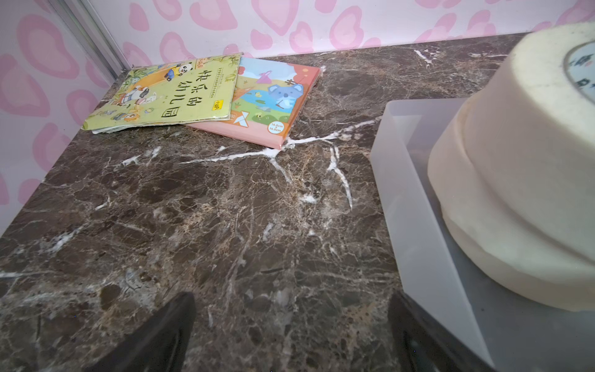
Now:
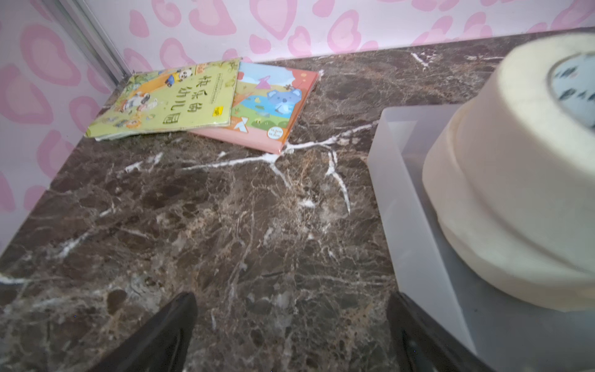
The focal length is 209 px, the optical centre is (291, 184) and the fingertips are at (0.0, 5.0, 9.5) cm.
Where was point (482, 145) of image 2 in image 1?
[496, 131]
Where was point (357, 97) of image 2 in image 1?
[360, 93]
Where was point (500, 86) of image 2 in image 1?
[514, 70]
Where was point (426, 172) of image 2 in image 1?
[431, 166]
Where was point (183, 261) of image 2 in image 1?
[180, 256]
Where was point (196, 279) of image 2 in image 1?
[193, 274]
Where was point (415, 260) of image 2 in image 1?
[422, 256]
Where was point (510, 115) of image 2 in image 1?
[525, 99]
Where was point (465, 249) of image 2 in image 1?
[472, 245]
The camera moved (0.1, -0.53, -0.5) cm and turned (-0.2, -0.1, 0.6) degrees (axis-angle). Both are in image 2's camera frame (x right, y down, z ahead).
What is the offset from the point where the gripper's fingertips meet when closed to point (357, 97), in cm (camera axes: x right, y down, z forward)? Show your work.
In image 1: (360, 93)
Lens distortion: small
Corrected for the turn = (360, 93) rotated by (0.2, 0.1, -0.6) degrees = (360, 91)
Parallax in y = 91 - 97 = -6 px, too small to triangulate
Depth by eye ≈ 27.7 cm
Right of the camera ≈ 8.8 cm
Down from the camera ≈ -10.8 cm
From the fingertips = (right, down, depth) - fingertips = (8.8, -10.8, 27.7) - (0.0, 5.0, 9.5) = (8.8, -15.8, 18.2) cm
Would the fingertips close on that exact spot? no
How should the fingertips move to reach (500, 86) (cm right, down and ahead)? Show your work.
In image 1: (514, 70)
Lens distortion: small
Corrected for the turn = (514, 70) rotated by (0.2, 0.1, -0.6) degrees = (514, 66)
Parallax in y = 66 - 86 = -20 px
Pixels from centre = 66 - 184 = -118 px
Depth = (focal length · move down - pixels from centre · move ahead) / parallax = (209 · (-0.53) - (-118) · (-0.5)) / (-20) = (-110.77 - 59) / (-20) = -169.77 / (-20) = 8.5 cm
Right of the camera ≈ 8.5 cm
Down from the camera ≈ -3.8 cm
From the fingertips = (right, down, depth) - fingertips = (8.5, -3.8, 8.5) - (0.0, 5.0, 9.5) = (8.5, -8.8, -1.0) cm
Would the fingertips close on that exact spot? no
